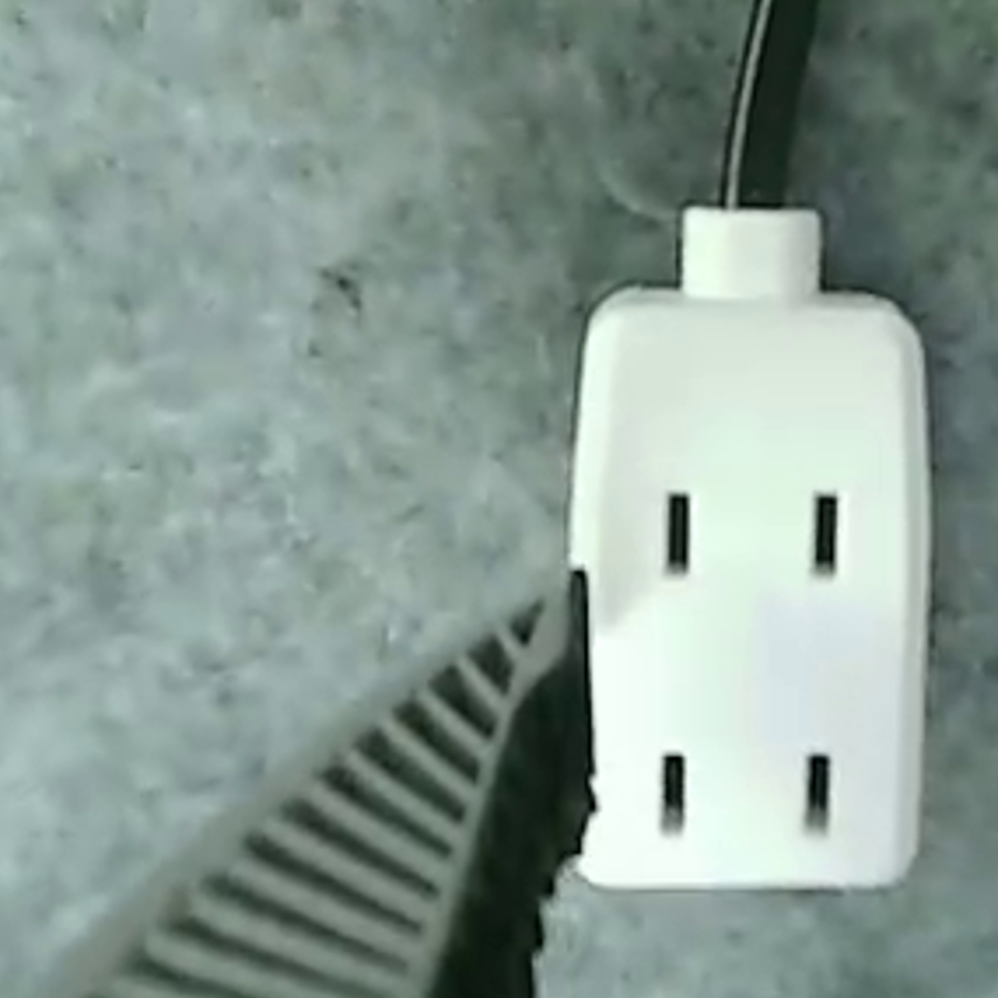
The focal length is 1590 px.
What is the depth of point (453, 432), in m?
0.121
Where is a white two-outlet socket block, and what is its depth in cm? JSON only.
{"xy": [751, 404], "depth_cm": 11.7}
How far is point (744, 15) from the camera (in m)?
0.111
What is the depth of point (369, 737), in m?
0.100
